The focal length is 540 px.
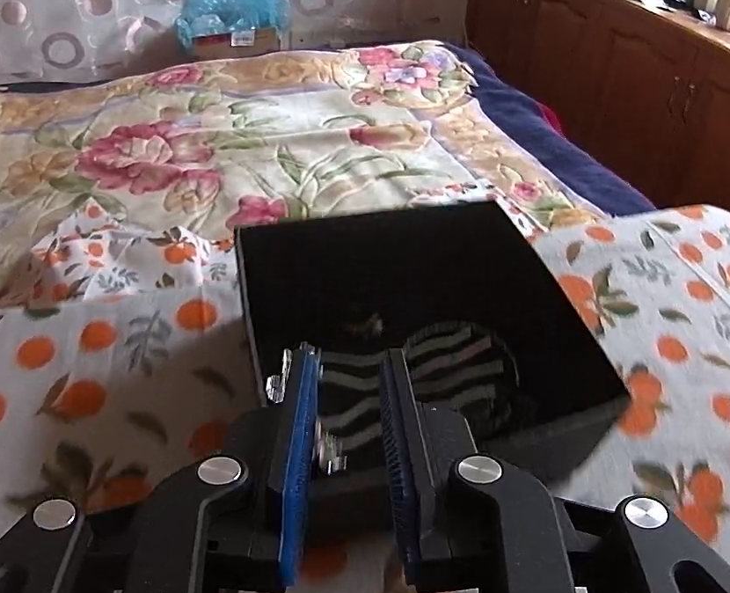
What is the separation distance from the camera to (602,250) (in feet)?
1.066

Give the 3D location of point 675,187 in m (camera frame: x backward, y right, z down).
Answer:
(-1.305, 0.866, -0.277)

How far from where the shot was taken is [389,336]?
0.262 metres

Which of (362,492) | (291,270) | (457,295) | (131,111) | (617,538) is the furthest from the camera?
(131,111)

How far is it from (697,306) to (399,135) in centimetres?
79.5

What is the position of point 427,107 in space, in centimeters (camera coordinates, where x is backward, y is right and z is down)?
(-112.1, 13.9, -40.6)

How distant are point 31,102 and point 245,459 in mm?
1271

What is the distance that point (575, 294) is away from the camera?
0.976ft

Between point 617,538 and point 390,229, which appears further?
point 390,229

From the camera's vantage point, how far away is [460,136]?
1031mm

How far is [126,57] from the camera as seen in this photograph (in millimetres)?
1657

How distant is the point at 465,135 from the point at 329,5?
1.106m

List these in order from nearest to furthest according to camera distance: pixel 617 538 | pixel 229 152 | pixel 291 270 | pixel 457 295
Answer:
1. pixel 617 538
2. pixel 291 270
3. pixel 457 295
4. pixel 229 152

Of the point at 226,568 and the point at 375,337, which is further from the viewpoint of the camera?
the point at 375,337

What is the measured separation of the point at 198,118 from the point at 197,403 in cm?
93.0

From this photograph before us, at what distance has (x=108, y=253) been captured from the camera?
2.023 feet

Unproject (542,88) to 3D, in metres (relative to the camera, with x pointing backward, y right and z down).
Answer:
(-1.728, 0.629, -0.714)

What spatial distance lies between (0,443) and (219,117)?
37.17 inches

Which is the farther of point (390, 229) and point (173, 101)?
point (173, 101)

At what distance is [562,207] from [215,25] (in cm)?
135.8

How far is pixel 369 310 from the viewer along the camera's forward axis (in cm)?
26.4

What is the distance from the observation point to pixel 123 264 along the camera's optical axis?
612 millimetres

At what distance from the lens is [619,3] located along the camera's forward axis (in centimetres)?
128.0
